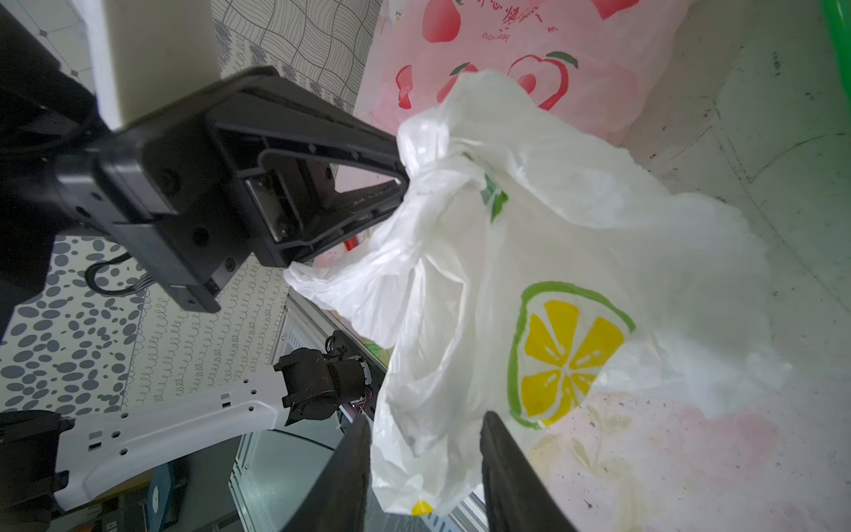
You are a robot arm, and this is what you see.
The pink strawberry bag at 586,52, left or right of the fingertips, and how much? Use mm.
right 139 millimetres
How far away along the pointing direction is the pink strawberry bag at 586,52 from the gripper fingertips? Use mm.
241 millimetres
